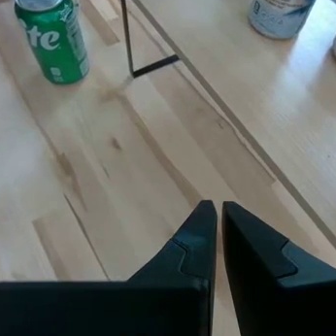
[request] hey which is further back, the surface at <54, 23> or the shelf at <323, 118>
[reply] The surface at <54, 23>
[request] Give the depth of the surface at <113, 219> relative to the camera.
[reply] 372 millimetres
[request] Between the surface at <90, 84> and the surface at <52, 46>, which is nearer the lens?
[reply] The surface at <52, 46>
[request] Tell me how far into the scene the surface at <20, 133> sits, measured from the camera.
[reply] 422 millimetres
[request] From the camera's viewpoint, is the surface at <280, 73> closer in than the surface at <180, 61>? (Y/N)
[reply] Y
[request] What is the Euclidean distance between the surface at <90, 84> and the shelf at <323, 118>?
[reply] 324 millimetres
